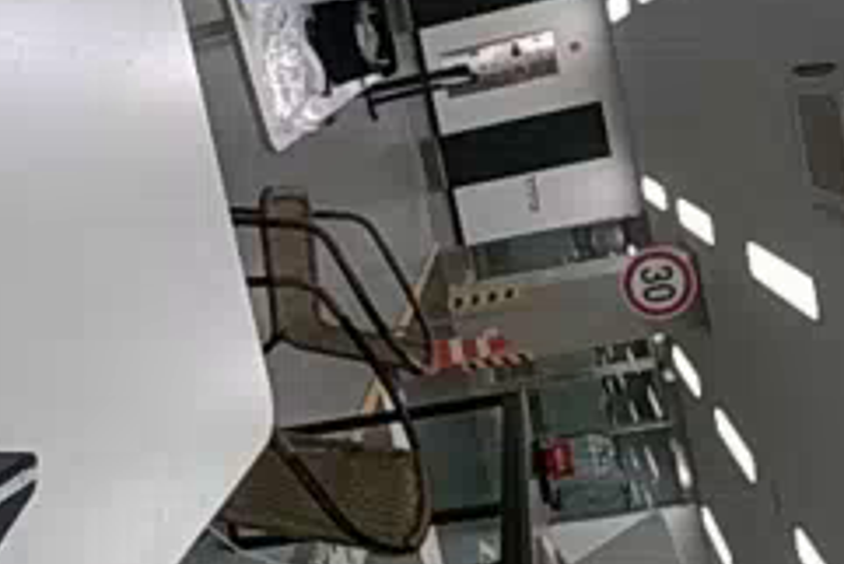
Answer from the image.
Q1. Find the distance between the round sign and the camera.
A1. 4.76 metres

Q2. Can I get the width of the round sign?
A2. 0.45 metres

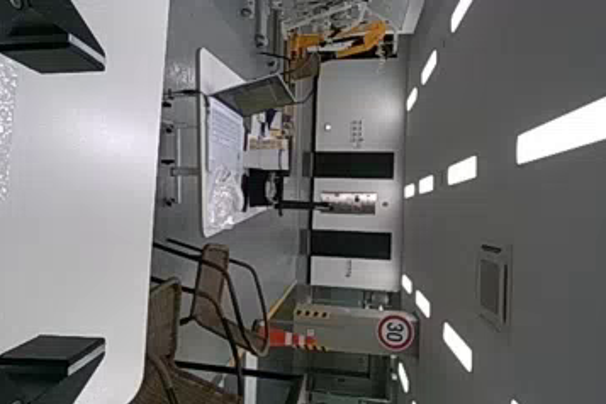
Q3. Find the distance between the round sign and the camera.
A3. 4.59 metres

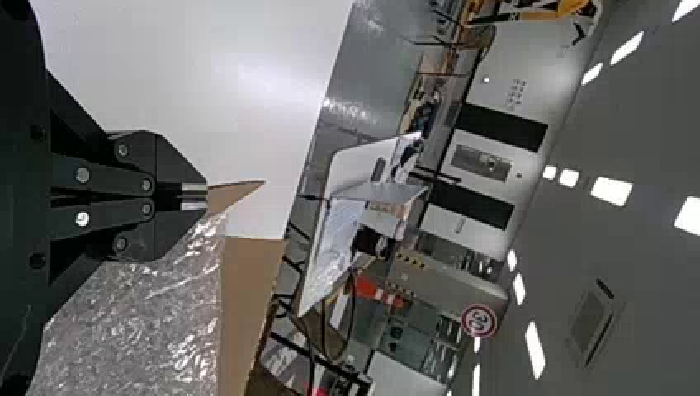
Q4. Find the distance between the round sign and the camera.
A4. 4.65 metres

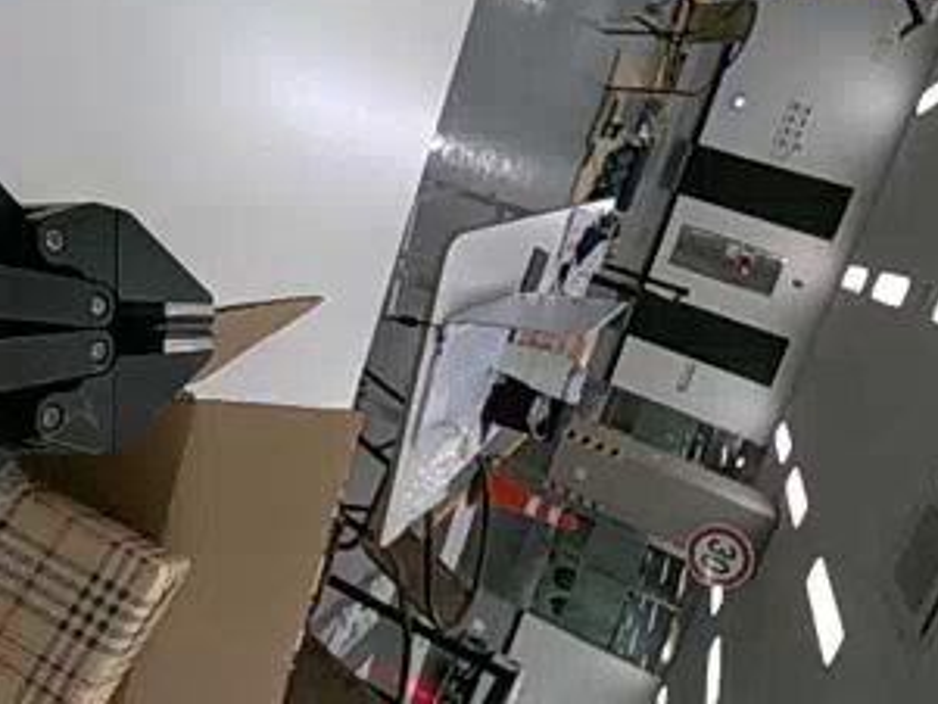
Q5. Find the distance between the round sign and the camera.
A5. 4.66 metres

